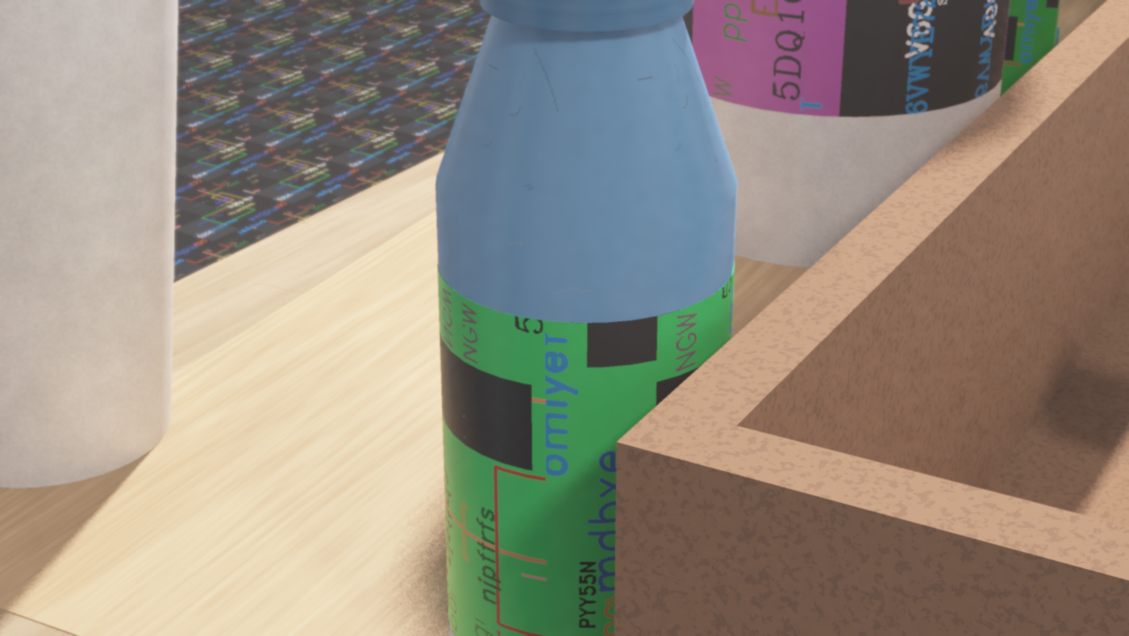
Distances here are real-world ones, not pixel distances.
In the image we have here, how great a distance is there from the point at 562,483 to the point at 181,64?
113.75 inches

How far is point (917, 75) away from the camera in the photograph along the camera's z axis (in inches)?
17.72

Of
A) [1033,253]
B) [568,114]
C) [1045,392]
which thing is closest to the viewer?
[568,114]

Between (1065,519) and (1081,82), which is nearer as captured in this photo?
(1065,519)

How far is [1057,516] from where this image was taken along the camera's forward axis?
21.8cm

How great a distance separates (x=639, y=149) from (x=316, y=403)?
0.168 metres

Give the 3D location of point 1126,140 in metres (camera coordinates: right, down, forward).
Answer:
(0.124, -0.039, 0.412)

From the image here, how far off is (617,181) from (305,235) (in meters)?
0.247

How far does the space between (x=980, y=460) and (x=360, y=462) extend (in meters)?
0.123

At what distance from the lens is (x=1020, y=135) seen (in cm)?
33.6

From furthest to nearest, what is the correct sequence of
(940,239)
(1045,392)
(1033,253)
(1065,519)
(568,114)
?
(1045,392)
(1033,253)
(940,239)
(568,114)
(1065,519)

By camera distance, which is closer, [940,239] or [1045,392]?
[940,239]

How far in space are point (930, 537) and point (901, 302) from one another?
79 mm

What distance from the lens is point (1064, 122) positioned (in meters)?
0.358

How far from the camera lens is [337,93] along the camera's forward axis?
115.21 inches

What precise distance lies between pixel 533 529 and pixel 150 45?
0.130m

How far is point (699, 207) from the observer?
0.261m

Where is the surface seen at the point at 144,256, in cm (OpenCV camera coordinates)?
(-8.2, -1.2, 36.4)

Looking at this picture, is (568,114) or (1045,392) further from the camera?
(1045,392)

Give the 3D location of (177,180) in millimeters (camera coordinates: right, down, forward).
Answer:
(-533, -190, 2585)

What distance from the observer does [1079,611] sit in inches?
8.29

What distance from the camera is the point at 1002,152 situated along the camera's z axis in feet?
1.077

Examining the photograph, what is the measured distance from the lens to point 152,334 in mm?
375
